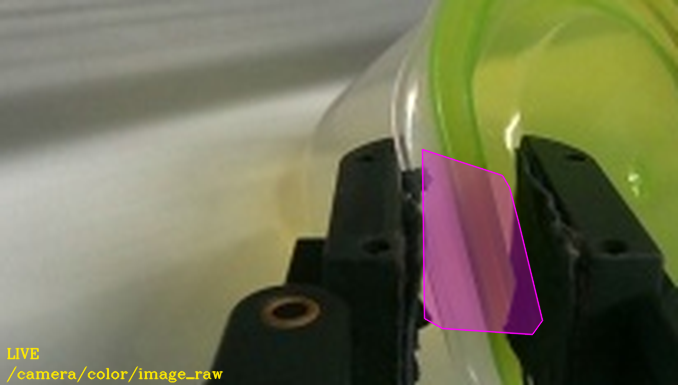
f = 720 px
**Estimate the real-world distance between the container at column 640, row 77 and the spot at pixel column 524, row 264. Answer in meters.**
0.083m.

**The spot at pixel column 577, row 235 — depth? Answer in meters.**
0.077m.

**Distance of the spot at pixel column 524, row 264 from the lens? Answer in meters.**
0.091m.

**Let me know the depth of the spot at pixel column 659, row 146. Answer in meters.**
0.158m.

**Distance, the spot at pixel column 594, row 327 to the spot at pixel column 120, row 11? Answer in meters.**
0.168m.

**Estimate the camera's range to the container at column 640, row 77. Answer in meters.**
0.153m.

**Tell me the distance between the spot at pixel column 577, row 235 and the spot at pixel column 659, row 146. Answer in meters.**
0.094m.

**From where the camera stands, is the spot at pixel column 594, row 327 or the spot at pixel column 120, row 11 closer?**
The spot at pixel column 594, row 327.

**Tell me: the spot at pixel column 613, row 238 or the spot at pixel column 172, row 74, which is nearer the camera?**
The spot at pixel column 613, row 238.

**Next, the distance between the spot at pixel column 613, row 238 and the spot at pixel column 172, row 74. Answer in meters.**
0.146m.

